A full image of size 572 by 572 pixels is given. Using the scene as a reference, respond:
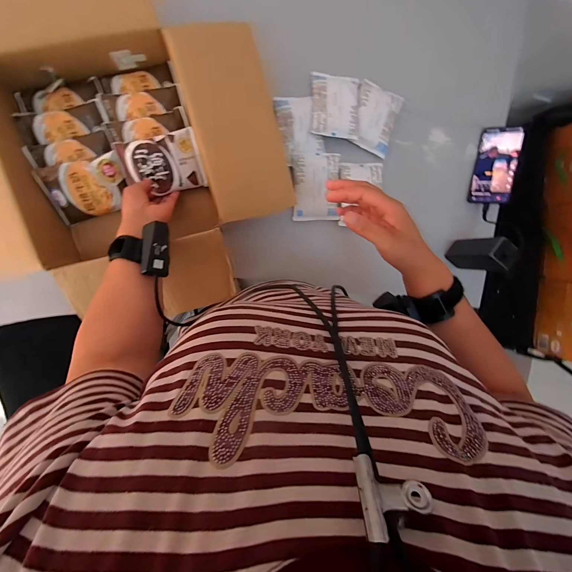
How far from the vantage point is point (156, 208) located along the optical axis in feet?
1.490

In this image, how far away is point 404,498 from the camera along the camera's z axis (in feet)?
0.495

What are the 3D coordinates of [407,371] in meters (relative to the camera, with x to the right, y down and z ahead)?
(0.099, 0.070, 0.239)

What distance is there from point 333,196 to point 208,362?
24.6 centimetres

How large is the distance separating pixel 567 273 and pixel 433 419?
118.4 centimetres

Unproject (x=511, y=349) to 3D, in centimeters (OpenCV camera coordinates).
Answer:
(88.5, 24.7, 114.4)

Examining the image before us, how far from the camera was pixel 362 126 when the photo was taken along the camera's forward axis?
1.970 ft

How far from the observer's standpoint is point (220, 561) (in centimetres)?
14.1

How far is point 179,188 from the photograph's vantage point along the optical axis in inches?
20.98

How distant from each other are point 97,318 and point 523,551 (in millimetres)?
423

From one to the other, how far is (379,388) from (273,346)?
9.0 centimetres

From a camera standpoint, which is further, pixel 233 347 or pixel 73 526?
pixel 233 347

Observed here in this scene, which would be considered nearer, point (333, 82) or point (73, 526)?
point (73, 526)

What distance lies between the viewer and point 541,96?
1.148 m

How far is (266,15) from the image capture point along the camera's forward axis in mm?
974

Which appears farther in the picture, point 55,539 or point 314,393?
point 314,393

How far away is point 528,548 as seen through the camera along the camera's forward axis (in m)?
0.156

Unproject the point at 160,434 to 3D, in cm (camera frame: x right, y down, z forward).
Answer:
(-8.0, 9.5, 18.7)

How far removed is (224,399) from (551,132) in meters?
1.446

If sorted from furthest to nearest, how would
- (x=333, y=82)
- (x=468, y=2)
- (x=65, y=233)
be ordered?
(x=468, y=2)
(x=333, y=82)
(x=65, y=233)

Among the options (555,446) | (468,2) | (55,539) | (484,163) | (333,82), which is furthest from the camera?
(468,2)

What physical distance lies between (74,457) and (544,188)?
1.484 metres

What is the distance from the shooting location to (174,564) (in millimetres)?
143
